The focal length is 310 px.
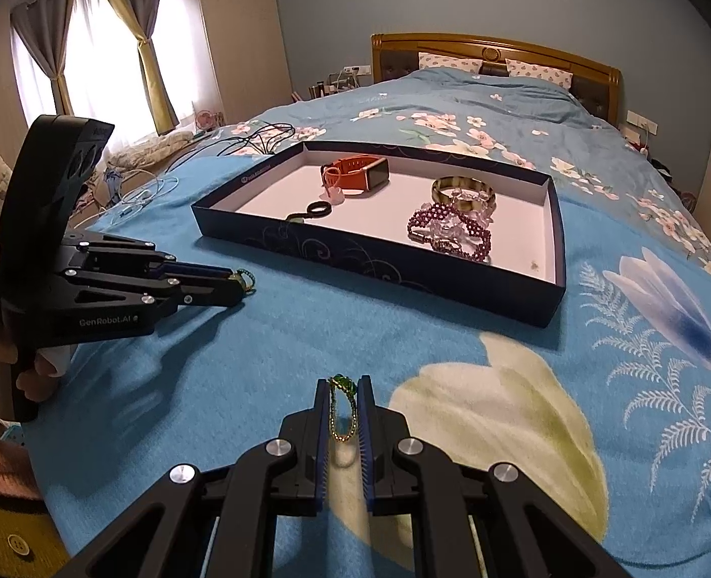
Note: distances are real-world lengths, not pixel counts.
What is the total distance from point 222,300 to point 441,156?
0.846ft

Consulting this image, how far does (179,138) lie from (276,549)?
2.518 metres

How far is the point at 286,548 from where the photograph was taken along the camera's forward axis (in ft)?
0.287

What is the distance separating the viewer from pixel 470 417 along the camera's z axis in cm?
12.5

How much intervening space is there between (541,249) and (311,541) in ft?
0.794

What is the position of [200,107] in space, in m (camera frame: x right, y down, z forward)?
(-1.323, -1.619, 2.133)

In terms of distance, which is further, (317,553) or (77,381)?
(77,381)

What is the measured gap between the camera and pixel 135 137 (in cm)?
181.8

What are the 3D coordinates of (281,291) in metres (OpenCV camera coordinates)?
(-0.048, 0.001, 0.199)

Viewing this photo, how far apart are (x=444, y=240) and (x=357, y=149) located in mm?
187

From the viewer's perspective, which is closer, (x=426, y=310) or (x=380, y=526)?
(x=380, y=526)

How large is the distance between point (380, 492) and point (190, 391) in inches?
4.97

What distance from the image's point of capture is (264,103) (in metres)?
2.350

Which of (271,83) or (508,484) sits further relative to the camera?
(271,83)

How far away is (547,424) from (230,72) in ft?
9.217

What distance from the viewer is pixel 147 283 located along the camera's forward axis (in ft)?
0.455

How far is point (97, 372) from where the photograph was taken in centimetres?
15.5

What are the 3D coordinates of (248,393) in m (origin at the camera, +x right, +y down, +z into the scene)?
(-0.054, 0.052, 0.144)

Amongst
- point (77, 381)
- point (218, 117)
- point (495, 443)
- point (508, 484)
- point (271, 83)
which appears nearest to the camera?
point (508, 484)

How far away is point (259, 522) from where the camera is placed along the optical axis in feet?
0.160

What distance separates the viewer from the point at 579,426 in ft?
0.359

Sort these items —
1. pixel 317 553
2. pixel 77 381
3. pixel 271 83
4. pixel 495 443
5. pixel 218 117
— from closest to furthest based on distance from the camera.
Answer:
pixel 317 553 < pixel 495 443 < pixel 77 381 < pixel 218 117 < pixel 271 83

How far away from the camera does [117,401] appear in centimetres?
13.9
